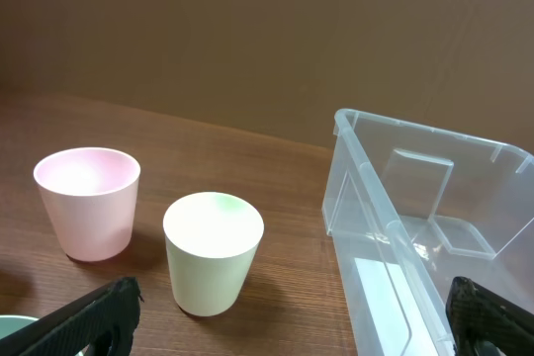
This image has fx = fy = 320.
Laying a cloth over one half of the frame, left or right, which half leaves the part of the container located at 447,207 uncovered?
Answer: left
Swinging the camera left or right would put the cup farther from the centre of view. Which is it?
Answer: right
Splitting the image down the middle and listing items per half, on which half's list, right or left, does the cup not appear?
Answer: right
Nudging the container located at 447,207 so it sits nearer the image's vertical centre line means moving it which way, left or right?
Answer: left
